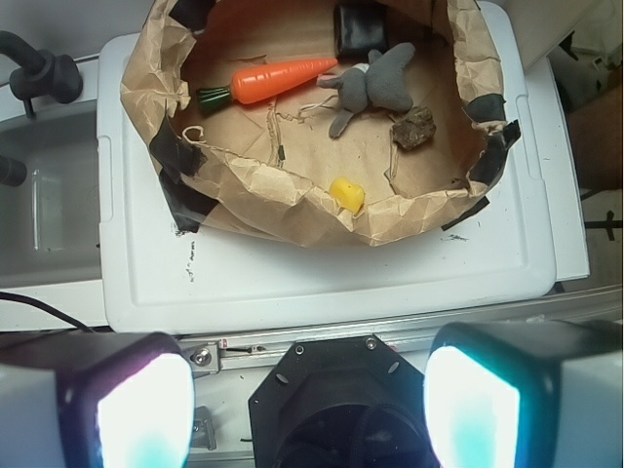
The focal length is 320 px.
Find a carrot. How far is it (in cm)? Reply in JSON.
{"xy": [256, 83], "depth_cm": 27.6}
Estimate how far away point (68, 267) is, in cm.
31.0
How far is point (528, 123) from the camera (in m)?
0.30
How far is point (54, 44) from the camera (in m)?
0.29
